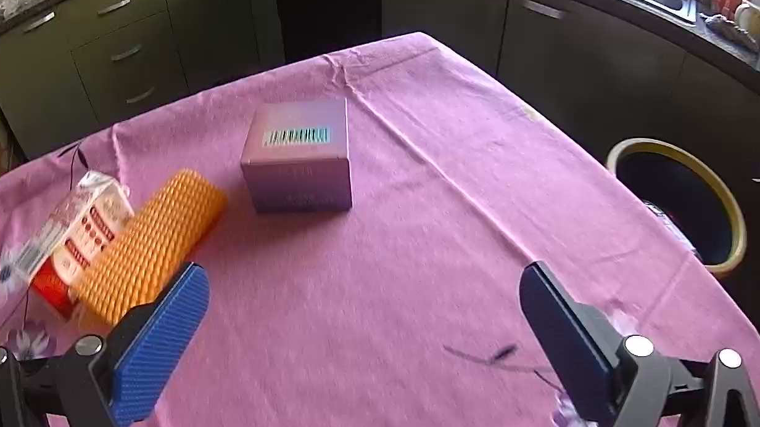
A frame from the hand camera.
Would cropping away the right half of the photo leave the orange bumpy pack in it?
yes
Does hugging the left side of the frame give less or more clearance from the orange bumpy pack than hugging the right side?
less
